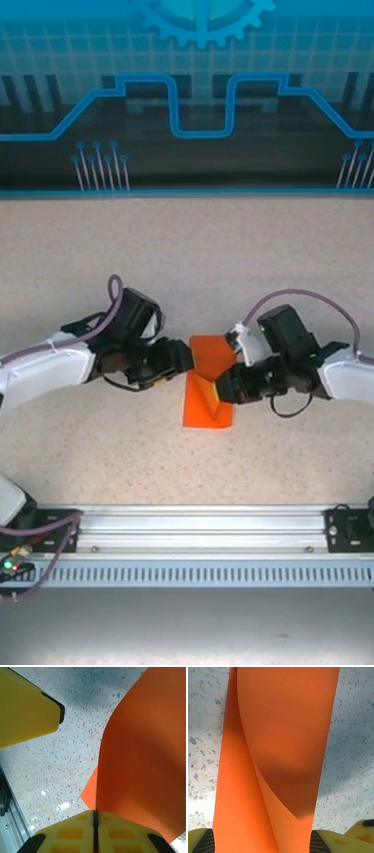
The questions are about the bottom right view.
To be level with the sheet at (276, 726), the gripper must still advance 0.080 m.
The TCP must translate sideways to align with the sheet at (276, 726), by 0.009 m to the right.
In the gripper's camera frame, the direction toward the sheet at (276, 726) is up.
